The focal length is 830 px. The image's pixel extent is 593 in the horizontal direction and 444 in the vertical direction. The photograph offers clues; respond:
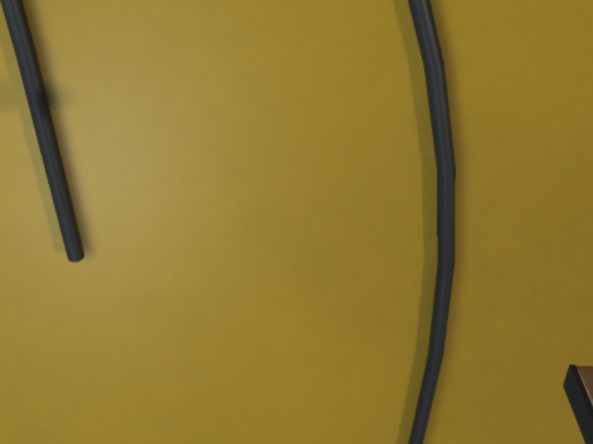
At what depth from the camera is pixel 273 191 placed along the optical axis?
221mm

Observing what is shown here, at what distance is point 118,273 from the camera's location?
0.23m

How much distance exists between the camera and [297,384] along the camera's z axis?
0.878 ft

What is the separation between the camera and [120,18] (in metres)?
0.19

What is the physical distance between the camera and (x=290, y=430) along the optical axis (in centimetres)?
28.2

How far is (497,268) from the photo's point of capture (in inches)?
9.50

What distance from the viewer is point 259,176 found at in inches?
8.56
